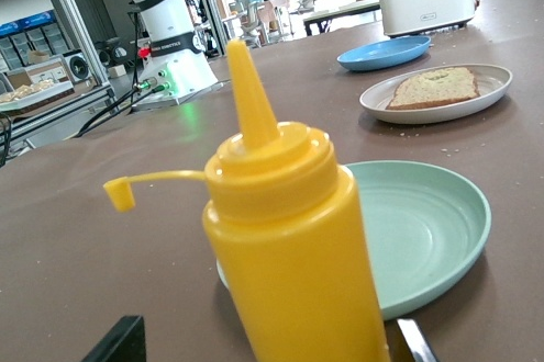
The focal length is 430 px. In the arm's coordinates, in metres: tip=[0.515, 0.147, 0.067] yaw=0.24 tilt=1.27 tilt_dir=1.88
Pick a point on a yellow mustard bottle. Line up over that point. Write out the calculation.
Yellow mustard bottle: pixel (282, 218)
Spot straight below the gripper: below the image
Gap right in the image ≈ 0.021 m
Gap up in the image ≈ -0.030 m (as if seen from straight overhead; perspective puts the point's pixel above the landing spot)
Image right, in the arm's axes = (cos(yaw), sin(yaw)) = (cos(0.24), sin(0.24)) = (0.971, 0.238)
Image up, in the arm's axes = (-sin(yaw), cos(yaw)) = (-0.238, 0.971)
Move = gap right * image right + gap up * image up = 0.021 * (0.971, 0.238) + (-0.030) * (-0.238, 0.971) = (0.028, -0.024) m
Goal = tip + move = (0.515, 0.147) + (0.028, -0.024) = (0.543, 0.123) m
Length of the move = sqrt(0.028^2 + (-0.024)^2) = 0.037 m
Lined up before the move (within 0.02 m)? 0.037 >= 0.02, so no
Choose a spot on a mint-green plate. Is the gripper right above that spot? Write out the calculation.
Mint-green plate: pixel (426, 216)
Spot straight below the gripper: below the image
Gap right in the image ≈ 0.095 m
Gap up in the image ≈ 0.159 m
Image right, in the arm's axes = (cos(yaw), sin(yaw)) = (cos(0.24), sin(0.24)) = (0.971, 0.238)
Image up, in the arm's axes = (-sin(yaw), cos(yaw)) = (-0.238, 0.971)
Move = gap right * image right + gap up * image up = 0.095 * (0.971, 0.238) + 0.159 * (-0.238, 0.971) = (0.054, 0.177) m
Goal = tip + move = (0.515, 0.147) + (0.054, 0.177) = (0.569, 0.324) m
Length of the move = sqrt(0.054^2 + 0.177^2) = 0.185 m
Lined up (within 0.02 m)? 0.185 >= 0.02, so no
